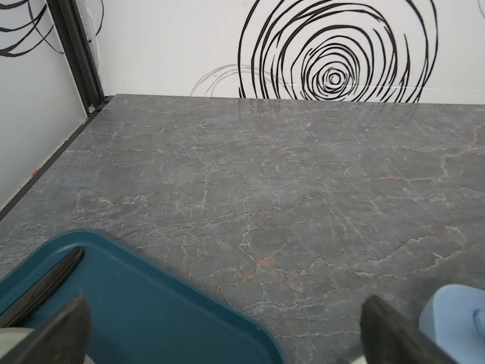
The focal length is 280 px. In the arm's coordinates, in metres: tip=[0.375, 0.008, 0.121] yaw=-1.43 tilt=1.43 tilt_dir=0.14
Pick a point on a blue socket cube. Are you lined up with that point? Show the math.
Blue socket cube: at (471, 326)
Where the gripper would land if lowered vertically: below the image
Offset right in the image ≈ 0.147 m
Offset up in the image ≈ 0.031 m
Image right, in the arm's axes = (cos(yaw), sin(yaw)) = (cos(-1.43), sin(-1.43)) = (0.140, -0.990)
Image up, in the arm's axes = (-sin(yaw), cos(yaw)) = (0.990, 0.140)
Move = offset right × image right + offset up × image up = 0.147 × (0.140, -0.990) + 0.031 × (0.990, 0.140) = (0.051, -0.141) m
Goal = tip + move = (0.375, 0.008) + (0.051, -0.141) = (0.426, -0.133) m
Length of the move = √(0.051² + (-0.141)²) = 0.150 m
Lined up (within 0.02 m)? 0.150 ≥ 0.02, so no
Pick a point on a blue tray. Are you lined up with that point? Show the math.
Blue tray: at (132, 308)
Where the gripper would land if lowered vertically: below the image
Offset right in the image ≈ -0.074 m
Offset up in the image ≈ 0.057 m
Image right, in the arm's axes = (cos(yaw), sin(yaw)) = (cos(-1.43), sin(-1.43)) = (0.140, -0.990)
Image up, in the arm's axes = (-sin(yaw), cos(yaw)) = (0.990, 0.140)
Move = offset right × image right + offset up × image up = -0.074 × (0.140, -0.990) + 0.057 × (0.990, 0.140) = (0.046, 0.081) m
Goal = tip + move = (0.375, 0.008) + (0.046, 0.081) = (0.421, 0.089) m
Length of the move = √(0.046² + 0.081²) = 0.093 m
Lined up (within 0.02 m)? 0.093 ≥ 0.02, so no
